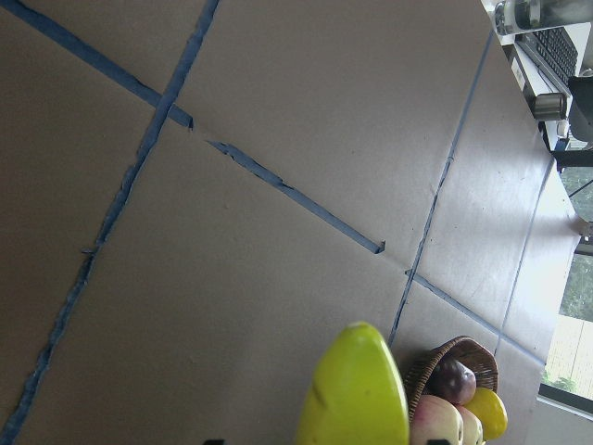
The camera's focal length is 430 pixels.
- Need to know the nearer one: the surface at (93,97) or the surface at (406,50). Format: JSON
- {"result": "surface at (93,97)"}
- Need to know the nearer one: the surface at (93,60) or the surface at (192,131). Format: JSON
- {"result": "surface at (93,60)"}
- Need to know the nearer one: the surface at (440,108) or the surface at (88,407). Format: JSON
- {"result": "surface at (88,407)"}
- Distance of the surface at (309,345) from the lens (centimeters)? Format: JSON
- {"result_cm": 44.0}
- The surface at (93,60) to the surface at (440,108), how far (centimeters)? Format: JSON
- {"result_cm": 44.2}
